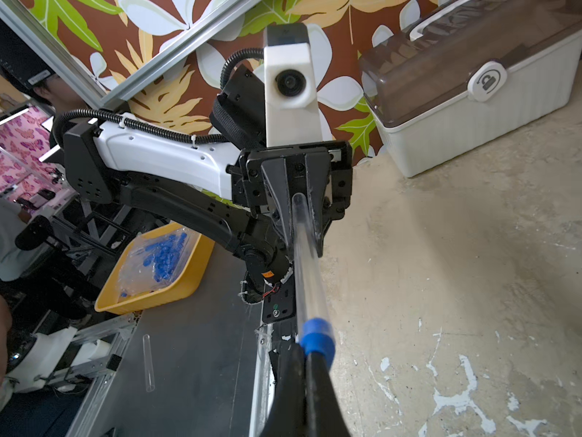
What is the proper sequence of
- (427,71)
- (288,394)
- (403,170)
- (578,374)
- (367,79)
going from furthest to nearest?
1. (403,170)
2. (367,79)
3. (427,71)
4. (578,374)
5. (288,394)

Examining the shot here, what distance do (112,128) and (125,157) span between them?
0.119 feet

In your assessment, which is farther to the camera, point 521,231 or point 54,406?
point 54,406

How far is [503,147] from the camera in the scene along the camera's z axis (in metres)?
0.447

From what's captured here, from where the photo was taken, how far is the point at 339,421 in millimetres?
60

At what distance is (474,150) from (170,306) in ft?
2.628

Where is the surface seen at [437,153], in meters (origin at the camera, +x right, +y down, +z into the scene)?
(0.293, -0.122, 0.475)

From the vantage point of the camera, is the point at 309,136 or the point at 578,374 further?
the point at 578,374

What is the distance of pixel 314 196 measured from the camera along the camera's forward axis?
17.7cm

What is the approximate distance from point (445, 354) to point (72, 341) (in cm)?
100.3

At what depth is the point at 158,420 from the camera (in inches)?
18.57

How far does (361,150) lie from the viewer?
688 millimetres

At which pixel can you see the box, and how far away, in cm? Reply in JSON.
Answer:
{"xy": [464, 125], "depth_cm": 43.6}

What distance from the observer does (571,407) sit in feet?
0.755

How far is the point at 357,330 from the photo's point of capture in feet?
1.266

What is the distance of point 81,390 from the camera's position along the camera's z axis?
67.0 cm

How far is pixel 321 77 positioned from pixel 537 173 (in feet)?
1.475

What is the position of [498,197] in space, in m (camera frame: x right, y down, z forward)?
(0.350, -0.032, 0.395)
